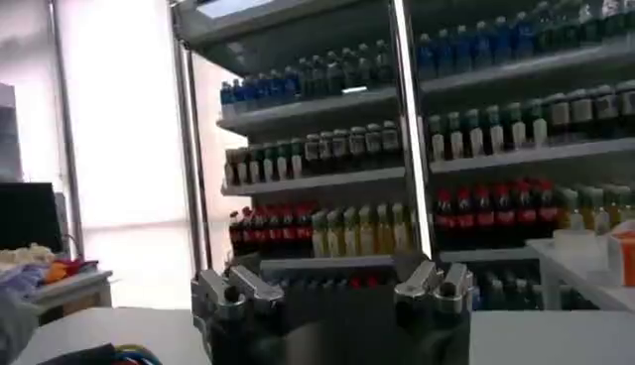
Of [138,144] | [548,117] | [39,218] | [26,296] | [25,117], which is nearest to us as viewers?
[26,296]

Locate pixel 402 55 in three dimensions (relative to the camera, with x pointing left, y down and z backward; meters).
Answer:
(-0.304, -0.501, -1.226)

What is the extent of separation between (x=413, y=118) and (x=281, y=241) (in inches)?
31.45

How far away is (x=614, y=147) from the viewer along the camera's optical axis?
1.135 meters

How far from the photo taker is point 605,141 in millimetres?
1144

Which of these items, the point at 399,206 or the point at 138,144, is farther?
the point at 138,144

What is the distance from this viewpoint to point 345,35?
1.550 meters

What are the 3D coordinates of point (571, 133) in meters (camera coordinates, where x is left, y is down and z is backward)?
(-0.948, -0.210, -1.234)

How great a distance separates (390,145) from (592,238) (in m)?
0.757

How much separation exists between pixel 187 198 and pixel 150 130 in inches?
25.12

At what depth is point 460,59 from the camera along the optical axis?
53.09 inches

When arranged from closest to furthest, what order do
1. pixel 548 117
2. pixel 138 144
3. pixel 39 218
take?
pixel 548 117 → pixel 39 218 → pixel 138 144

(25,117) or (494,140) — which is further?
(25,117)

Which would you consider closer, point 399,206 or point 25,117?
point 399,206

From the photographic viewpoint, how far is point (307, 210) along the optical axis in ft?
5.032

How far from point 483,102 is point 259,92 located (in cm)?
105.8

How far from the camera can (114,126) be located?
265.7cm

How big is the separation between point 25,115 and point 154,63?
152.3 centimetres

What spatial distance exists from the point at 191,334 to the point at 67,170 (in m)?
2.970

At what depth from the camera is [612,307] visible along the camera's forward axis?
0.601 meters

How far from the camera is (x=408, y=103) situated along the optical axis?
121.7 cm

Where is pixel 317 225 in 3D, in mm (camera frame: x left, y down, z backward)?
(19, 165, -1480)

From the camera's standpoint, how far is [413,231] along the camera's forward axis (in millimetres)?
1237
